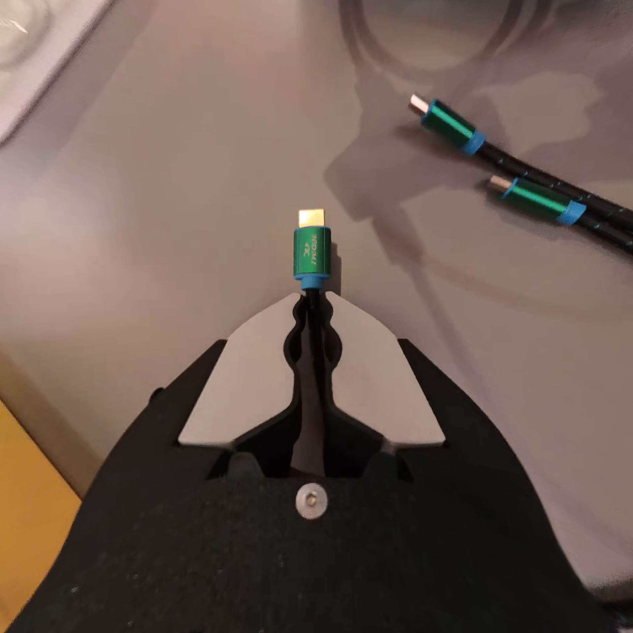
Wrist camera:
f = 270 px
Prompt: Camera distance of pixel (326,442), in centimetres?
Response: Approximately 13.8 centimeters.

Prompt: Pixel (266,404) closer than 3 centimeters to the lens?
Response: No

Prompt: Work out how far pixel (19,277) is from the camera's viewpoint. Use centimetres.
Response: That's 21.1 centimeters.

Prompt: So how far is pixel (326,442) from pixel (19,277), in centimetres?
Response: 27.0 centimeters

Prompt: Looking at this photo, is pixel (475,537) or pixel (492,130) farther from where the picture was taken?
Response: Pixel (492,130), by depth.

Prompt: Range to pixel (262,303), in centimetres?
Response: Depth: 16.2 centimeters.

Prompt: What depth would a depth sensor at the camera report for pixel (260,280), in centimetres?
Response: The camera is 16.5 centimeters from pixel (260,280).

